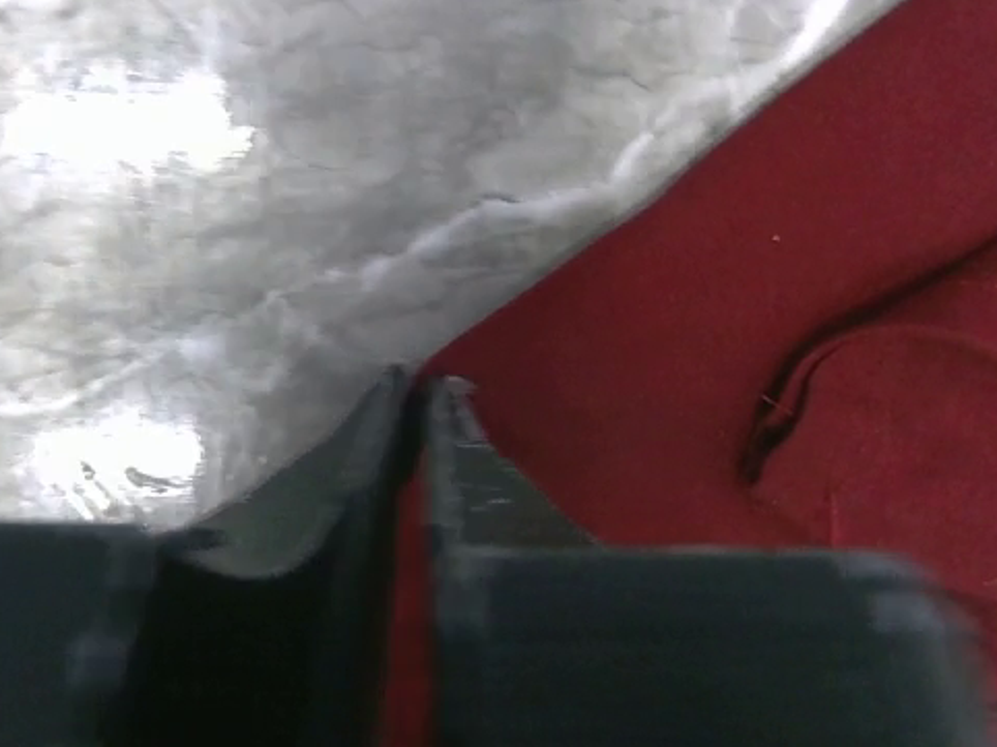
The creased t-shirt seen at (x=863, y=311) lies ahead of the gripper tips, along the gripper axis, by 1.8 centimetres.
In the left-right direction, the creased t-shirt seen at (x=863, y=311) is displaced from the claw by 8.7 centimetres to the right.
